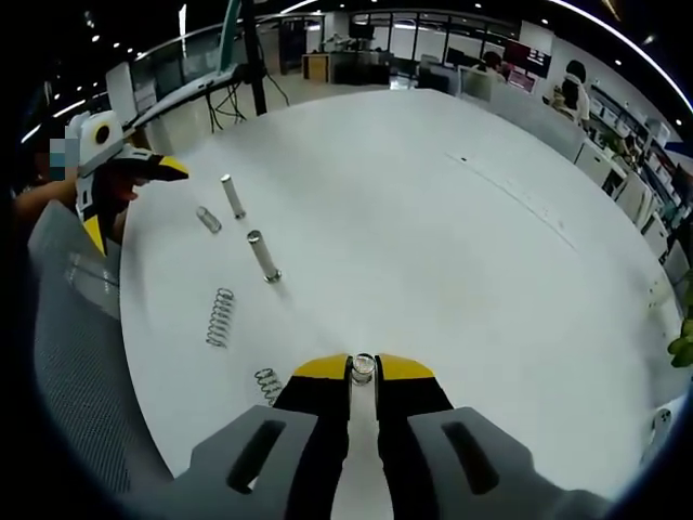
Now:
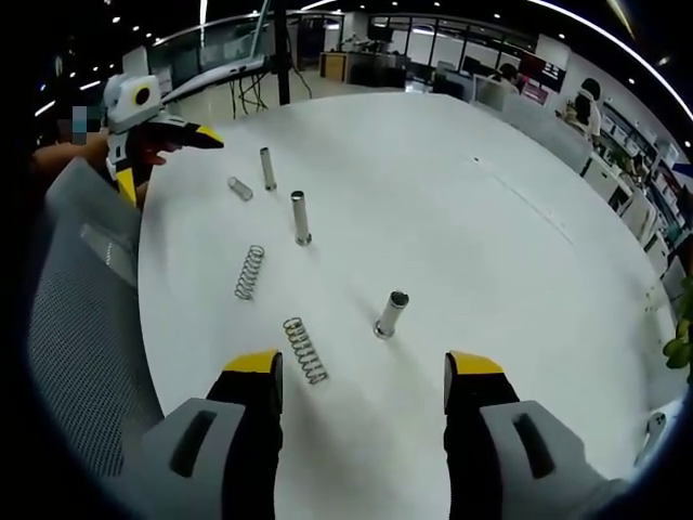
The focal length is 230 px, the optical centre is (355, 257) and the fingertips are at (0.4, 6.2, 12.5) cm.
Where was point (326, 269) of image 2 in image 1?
[298, 304]
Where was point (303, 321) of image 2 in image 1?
[274, 370]
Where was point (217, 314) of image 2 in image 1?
[193, 361]
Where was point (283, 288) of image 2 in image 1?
[254, 332]
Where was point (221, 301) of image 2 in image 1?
[196, 348]
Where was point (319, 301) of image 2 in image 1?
[291, 346]
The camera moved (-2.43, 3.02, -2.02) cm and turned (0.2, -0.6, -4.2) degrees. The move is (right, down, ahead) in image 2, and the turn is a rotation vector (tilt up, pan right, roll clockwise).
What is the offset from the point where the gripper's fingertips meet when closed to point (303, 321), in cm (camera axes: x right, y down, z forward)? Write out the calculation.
In image 1: (274, 370)
Lens distortion: too large to triangulate
Depth ≈ 17.6 cm
Right of the camera ≈ -4.1 cm
Down from the camera ≈ 5.1 cm
From the fingertips = (right, down, depth) − fingertips = (-4.1, 5.1, 17.6) − (0.4, 6.2, 12.5) = (-4.5, -1.1, 5.1) cm
Between the fingers? no
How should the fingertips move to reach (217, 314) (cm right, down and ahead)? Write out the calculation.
In image 1: (193, 361)
Lens distortion: too large to triangulate
Depth ≈ 17.1 cm
Right of the camera ≈ -12.1 cm
Down from the camera ≈ 5.0 cm
From the fingertips = (right, down, depth) − fingertips = (-12.1, 5.0, 17.1) − (0.4, 6.2, 12.5) = (-12.5, -1.2, 4.6) cm
Between the fingers? no
